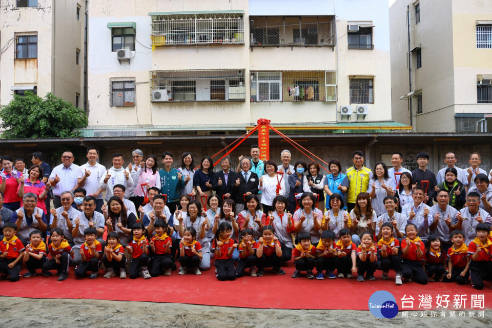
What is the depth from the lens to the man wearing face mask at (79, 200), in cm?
622.7
